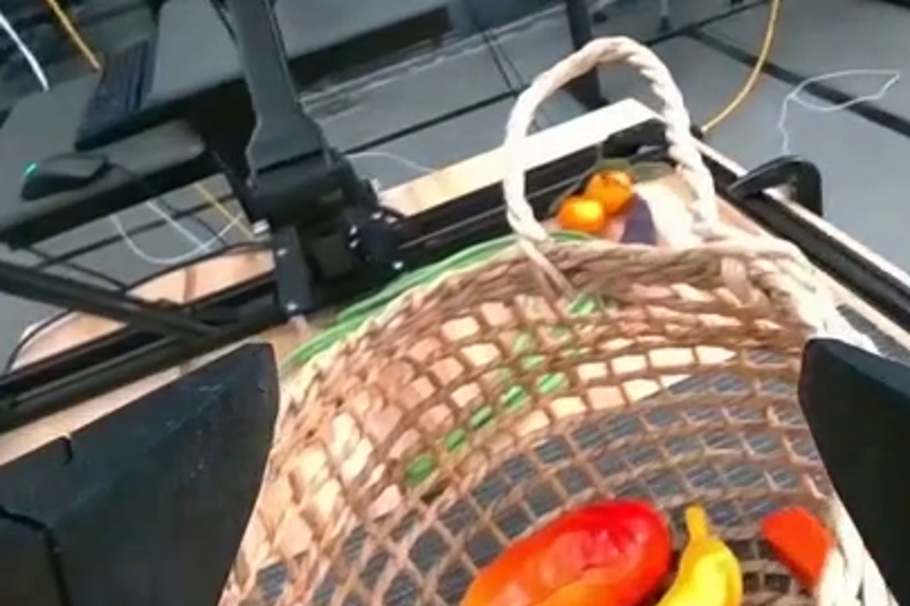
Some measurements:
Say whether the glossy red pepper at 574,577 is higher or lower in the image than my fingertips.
Lower

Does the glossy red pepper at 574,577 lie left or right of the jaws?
Right

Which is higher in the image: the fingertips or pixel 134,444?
The fingertips

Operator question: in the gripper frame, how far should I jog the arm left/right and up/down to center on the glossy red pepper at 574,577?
1.3 inches to the right, 8.2 inches down

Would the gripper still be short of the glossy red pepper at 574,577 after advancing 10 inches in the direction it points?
No

